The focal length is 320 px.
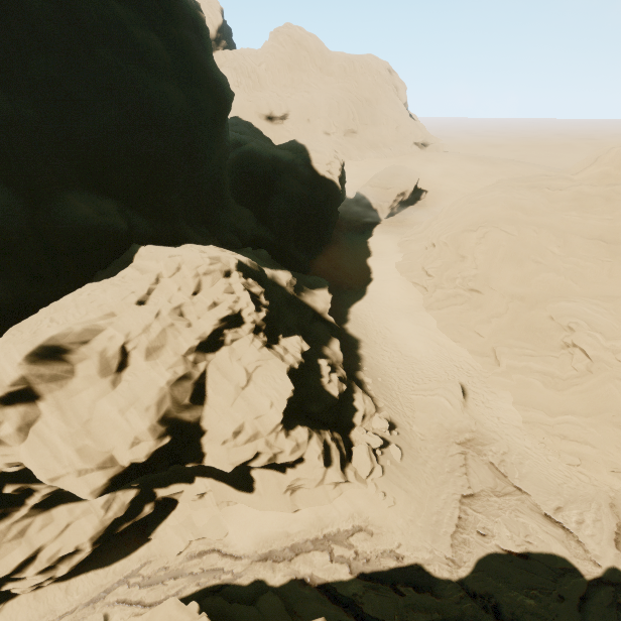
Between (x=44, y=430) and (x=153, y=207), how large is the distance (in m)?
17.6

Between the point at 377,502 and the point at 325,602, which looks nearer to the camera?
the point at 325,602

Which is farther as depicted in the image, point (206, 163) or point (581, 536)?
point (206, 163)

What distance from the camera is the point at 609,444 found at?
17970 mm

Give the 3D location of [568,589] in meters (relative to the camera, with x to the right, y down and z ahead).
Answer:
(11.09, 11.99, 13.89)

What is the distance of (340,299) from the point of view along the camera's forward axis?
112 feet

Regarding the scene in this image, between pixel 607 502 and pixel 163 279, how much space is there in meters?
25.3

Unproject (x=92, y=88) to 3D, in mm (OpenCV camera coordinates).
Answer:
(-14360, -14634, 21237)

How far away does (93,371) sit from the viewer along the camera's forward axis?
11361 mm

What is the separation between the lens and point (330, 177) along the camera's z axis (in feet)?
125

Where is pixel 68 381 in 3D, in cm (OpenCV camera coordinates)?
(-810, 237, 1085)

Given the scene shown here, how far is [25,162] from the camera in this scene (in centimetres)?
1929

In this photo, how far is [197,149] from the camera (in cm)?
2507

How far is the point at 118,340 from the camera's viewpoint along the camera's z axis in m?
12.3

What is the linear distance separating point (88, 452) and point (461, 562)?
16248 millimetres

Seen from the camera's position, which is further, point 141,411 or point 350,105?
point 350,105

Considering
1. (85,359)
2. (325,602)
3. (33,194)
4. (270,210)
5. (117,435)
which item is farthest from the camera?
(270,210)

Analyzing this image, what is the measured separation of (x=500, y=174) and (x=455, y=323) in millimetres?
44350

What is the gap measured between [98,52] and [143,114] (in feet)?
14.2

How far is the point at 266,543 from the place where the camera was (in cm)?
1567

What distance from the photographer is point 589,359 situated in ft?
64.9

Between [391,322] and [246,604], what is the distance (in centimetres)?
2304

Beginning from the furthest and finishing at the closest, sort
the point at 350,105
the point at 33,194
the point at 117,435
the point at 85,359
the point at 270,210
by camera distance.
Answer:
the point at 350,105 > the point at 270,210 > the point at 33,194 > the point at 85,359 > the point at 117,435
